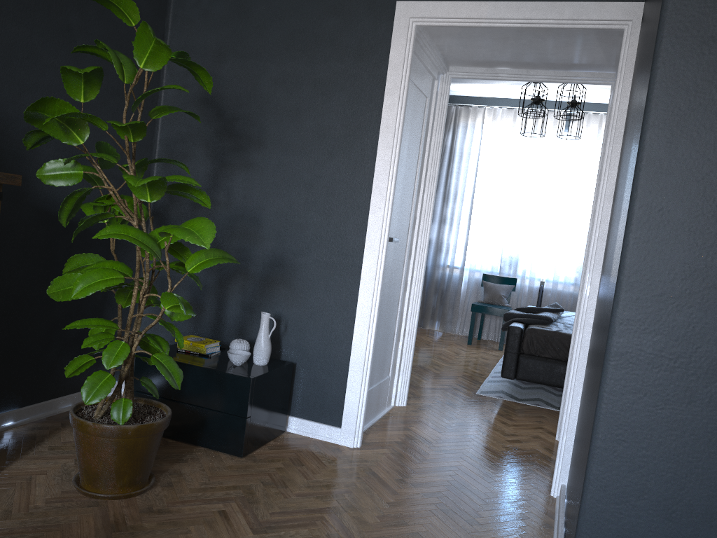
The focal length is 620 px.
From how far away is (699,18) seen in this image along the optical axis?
1.68 m

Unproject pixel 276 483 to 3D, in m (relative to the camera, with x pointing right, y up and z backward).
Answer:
(-0.36, -0.88, -2.68)

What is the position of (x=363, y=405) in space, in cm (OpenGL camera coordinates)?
(2, -66, -324)

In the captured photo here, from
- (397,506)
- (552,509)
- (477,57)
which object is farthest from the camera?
(477,57)

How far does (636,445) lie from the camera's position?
177 cm

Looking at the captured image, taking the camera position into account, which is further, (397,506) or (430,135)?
(430,135)

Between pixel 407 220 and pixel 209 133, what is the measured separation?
1.27m

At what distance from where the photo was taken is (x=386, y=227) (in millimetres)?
3166

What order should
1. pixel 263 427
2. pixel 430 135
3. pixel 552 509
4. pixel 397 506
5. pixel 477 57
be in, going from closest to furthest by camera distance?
pixel 397 506, pixel 552 509, pixel 263 427, pixel 477 57, pixel 430 135

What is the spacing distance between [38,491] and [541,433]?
9.40 ft

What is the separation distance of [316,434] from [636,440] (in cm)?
189

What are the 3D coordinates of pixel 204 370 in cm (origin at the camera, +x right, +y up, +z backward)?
(-73, -43, -294)

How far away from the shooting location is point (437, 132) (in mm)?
3997

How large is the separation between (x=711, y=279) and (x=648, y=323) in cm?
20

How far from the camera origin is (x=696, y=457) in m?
1.72

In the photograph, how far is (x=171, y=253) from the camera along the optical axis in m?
2.57

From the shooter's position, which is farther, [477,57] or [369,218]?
[477,57]

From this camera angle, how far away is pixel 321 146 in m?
3.28

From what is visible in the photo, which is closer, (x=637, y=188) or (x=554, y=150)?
(x=637, y=188)

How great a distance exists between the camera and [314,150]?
3.29m

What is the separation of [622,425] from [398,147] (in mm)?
1820

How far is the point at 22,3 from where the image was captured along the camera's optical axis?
266cm

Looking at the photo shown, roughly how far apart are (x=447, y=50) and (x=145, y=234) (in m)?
2.20
